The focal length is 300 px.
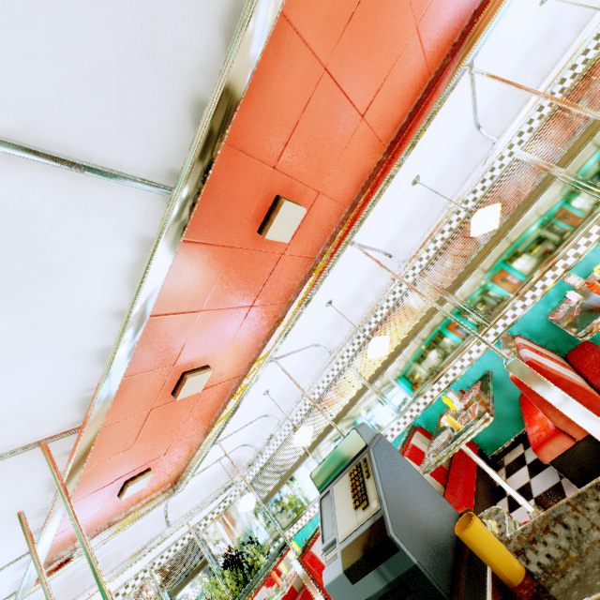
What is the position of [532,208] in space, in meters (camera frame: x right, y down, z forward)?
(3.07, -1.21, 3.97)

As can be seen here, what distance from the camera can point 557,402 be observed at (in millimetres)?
2611

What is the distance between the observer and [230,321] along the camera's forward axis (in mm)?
3078

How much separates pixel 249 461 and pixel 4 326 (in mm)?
6345

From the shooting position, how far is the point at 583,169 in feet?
12.1

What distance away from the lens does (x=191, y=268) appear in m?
2.21

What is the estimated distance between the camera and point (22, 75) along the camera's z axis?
0.96m

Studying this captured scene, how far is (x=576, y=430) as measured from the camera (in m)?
2.59

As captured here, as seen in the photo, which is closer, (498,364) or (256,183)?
(256,183)

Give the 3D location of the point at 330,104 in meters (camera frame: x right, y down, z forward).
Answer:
(0.21, -1.38, 2.11)

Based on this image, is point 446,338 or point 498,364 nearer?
point 498,364

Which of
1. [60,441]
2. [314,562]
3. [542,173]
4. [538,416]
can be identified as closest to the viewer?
[60,441]

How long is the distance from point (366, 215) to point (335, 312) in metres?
2.16

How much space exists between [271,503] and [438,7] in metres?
8.19

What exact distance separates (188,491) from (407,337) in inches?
200

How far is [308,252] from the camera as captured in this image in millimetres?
3299

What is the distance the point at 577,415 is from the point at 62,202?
152 inches

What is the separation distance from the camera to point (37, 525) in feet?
9.24

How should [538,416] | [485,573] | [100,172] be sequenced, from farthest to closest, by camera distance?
[538,416] → [100,172] → [485,573]

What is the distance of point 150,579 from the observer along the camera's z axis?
5.47 meters

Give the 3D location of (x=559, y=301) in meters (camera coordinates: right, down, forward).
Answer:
(3.32, 0.02, 3.85)

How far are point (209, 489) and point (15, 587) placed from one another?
3238mm

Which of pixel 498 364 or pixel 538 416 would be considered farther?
pixel 498 364
